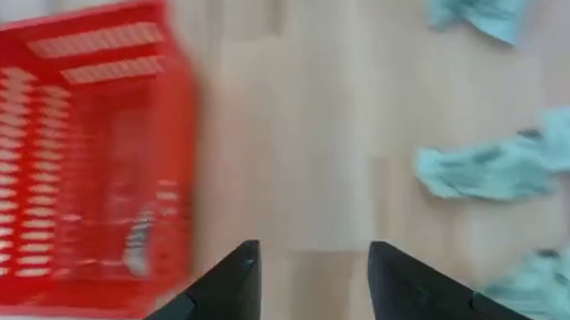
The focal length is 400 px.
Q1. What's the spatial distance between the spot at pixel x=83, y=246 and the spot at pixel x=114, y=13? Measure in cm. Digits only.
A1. 13.2

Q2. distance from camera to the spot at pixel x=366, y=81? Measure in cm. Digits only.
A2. 22.2

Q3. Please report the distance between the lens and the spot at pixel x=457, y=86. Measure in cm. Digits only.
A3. 20.9

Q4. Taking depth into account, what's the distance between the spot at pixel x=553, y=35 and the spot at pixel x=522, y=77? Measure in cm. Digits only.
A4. 2.7

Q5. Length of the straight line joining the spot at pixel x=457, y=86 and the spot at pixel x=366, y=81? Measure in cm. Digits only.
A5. 4.6

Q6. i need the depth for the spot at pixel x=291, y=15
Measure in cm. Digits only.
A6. 24.4

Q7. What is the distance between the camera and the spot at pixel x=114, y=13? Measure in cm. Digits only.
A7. 20.5

